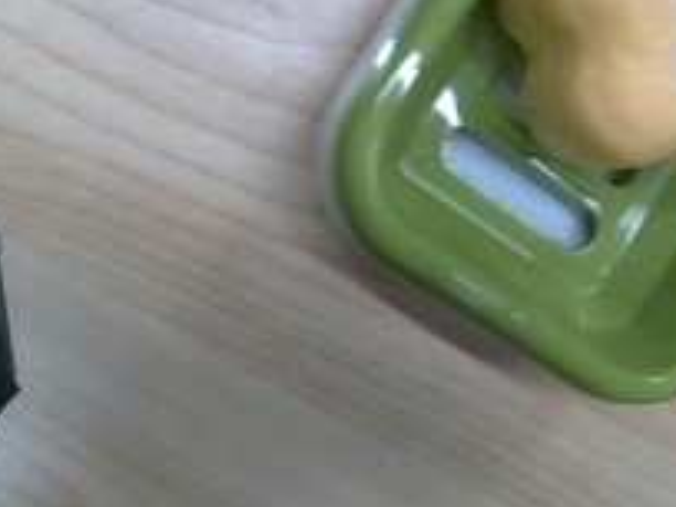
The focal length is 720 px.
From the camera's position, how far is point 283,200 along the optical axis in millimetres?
163

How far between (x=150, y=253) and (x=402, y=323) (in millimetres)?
61

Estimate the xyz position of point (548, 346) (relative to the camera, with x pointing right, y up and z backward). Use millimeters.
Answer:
(41, -18, -145)

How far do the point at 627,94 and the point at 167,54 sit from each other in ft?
0.30

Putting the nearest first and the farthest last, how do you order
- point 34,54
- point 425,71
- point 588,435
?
point 425,71 < point 34,54 < point 588,435

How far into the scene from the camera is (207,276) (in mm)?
163

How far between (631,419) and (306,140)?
4.37 inches

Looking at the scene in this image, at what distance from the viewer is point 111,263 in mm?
158

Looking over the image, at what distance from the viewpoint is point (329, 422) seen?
0.574 ft

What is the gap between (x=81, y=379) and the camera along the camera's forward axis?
0.16m

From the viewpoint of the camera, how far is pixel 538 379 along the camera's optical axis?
0.18 metres

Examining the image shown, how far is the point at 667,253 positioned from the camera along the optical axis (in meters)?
0.17

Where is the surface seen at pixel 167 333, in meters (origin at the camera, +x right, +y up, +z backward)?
(-0.039, -0.018, -0.164)

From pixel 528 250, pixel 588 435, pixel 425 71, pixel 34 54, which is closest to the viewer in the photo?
pixel 425 71

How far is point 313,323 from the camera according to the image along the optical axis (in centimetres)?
17.0

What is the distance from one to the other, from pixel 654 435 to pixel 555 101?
0.341ft

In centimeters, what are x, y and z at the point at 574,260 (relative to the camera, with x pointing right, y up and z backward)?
(5.5, -0.1, -17.0)

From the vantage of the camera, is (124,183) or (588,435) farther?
(588,435)

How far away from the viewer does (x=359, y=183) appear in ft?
0.40

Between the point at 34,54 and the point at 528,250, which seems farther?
the point at 528,250

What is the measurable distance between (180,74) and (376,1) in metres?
0.05

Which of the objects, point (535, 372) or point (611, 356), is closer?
point (611, 356)

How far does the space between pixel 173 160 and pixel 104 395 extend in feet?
0.18
